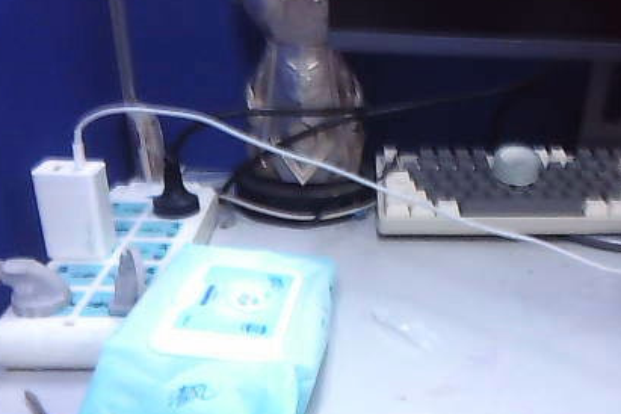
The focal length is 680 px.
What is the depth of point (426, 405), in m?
0.434
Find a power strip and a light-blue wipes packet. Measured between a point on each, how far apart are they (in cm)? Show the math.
Power strip: at (88, 275), depth ≈ 50.0 cm
Light-blue wipes packet: at (209, 343), depth ≈ 39.4 cm
Gap in the image plane ≈ 12.3 cm
Depth gap = 50.0 − 39.4 = 10.6 cm
Total distance = √(gap in the image plane² + depth gap²) = √(12.3² + 10.6²) = 16.2 cm
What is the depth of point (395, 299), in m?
0.555
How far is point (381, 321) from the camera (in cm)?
52.5
